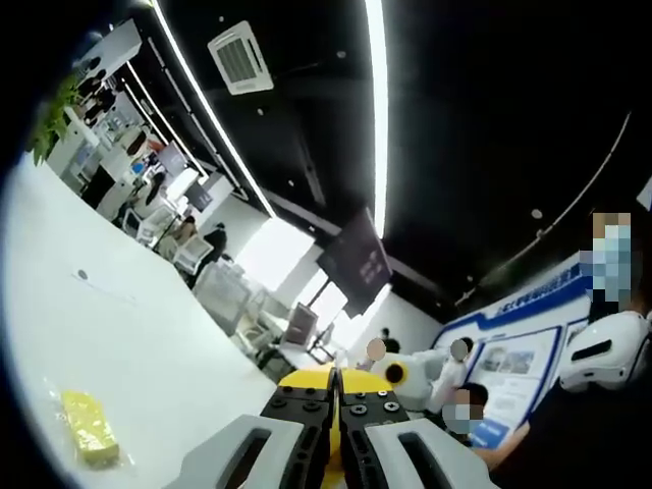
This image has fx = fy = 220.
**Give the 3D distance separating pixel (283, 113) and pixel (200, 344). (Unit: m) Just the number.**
2.8

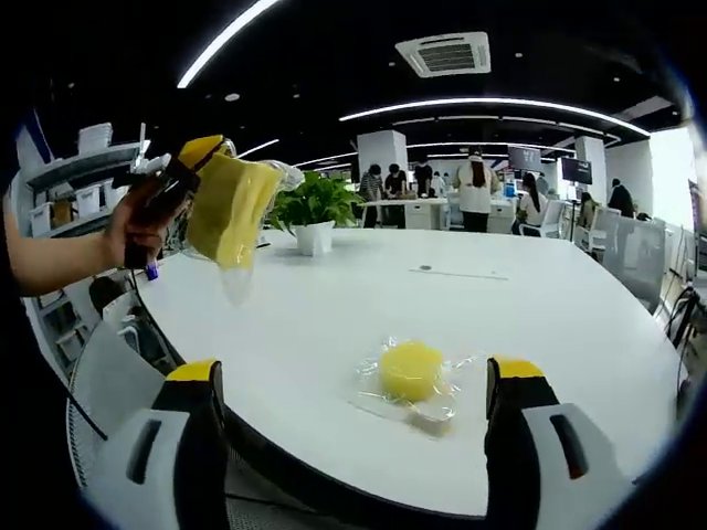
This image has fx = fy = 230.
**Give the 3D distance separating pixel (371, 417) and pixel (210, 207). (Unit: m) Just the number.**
0.3

